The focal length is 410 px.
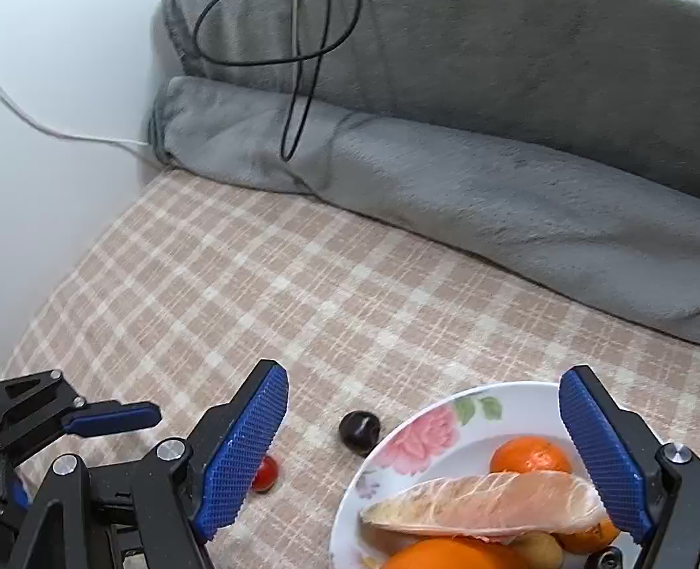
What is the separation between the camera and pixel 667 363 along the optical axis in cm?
19.8

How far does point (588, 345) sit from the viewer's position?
222 millimetres

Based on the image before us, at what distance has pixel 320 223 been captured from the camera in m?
0.335

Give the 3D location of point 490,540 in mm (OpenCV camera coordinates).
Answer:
(51, 104, 131)

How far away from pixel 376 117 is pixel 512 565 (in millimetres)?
300

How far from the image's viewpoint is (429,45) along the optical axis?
0.764ft

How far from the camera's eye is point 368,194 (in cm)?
30.4

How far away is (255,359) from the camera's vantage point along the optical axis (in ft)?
0.898

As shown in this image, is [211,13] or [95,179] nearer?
[211,13]

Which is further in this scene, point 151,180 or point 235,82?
point 151,180

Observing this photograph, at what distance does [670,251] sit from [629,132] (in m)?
0.079

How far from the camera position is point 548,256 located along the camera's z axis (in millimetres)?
237

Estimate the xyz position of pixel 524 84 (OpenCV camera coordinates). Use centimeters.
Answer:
(10.5, -12.5, 21.4)

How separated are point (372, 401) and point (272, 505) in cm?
9.0

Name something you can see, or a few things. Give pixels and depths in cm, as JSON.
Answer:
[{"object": "mandarin", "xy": [529, 455], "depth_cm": 16.1}, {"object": "pomelo wedge", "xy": [483, 504], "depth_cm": 14.3}]

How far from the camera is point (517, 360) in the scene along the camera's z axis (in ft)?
0.757

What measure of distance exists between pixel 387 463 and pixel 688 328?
20.6 cm
